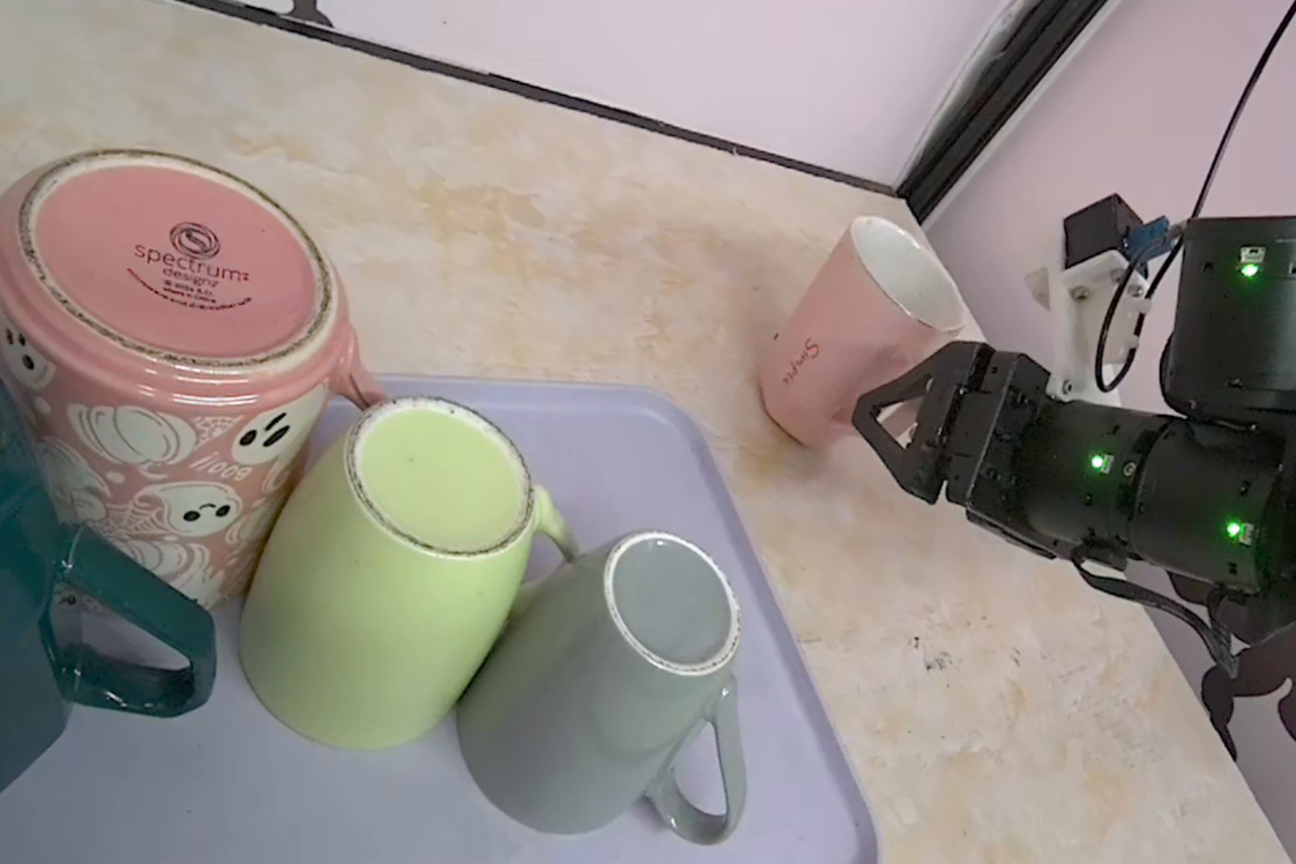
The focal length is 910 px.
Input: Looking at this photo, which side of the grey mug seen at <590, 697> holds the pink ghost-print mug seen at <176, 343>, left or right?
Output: left
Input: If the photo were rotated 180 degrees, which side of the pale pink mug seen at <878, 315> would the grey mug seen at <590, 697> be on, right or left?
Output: right
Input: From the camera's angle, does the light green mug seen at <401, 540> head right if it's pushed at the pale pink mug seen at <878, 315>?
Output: yes
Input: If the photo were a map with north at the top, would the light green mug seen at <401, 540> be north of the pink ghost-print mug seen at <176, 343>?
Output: no
